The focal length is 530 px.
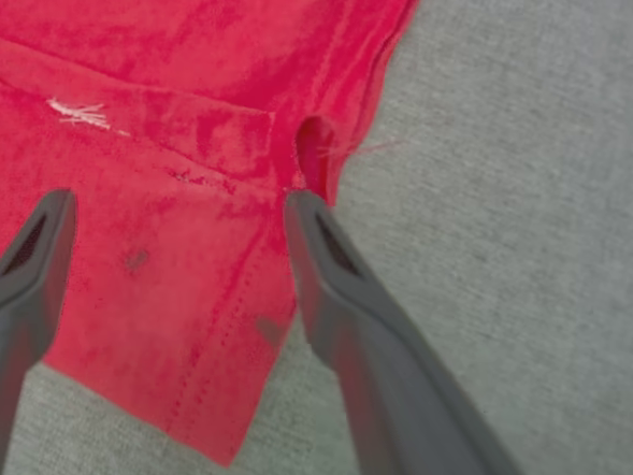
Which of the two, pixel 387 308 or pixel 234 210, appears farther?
pixel 234 210

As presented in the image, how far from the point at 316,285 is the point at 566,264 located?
0.360ft

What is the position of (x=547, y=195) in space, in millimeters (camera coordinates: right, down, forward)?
(65, -13, 176)

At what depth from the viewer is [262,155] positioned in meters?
0.155

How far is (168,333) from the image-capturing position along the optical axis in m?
0.147

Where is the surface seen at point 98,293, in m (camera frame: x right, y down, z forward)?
(-0.061, 0.017, 0.144)

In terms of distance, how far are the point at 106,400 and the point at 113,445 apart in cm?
1.2

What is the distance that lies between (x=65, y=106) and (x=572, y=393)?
165mm

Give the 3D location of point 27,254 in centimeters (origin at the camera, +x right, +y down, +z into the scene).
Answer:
(-4.9, 0.4, 8.3)

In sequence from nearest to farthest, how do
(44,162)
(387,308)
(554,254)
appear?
(387,308) → (44,162) → (554,254)

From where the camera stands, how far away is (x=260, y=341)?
151mm

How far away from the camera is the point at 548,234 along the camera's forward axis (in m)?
0.174

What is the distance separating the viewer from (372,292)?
0.087m

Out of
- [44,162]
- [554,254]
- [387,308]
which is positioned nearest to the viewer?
[387,308]

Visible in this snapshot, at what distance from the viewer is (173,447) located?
14.6 centimetres

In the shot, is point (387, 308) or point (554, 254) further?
point (554, 254)

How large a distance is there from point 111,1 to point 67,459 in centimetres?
13.7

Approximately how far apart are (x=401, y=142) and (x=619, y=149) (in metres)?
0.066

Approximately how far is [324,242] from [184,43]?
0.308 ft

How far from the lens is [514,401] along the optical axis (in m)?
0.167

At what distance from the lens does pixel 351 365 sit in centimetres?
8.3

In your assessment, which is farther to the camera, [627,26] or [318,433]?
[627,26]

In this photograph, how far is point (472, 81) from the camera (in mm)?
176
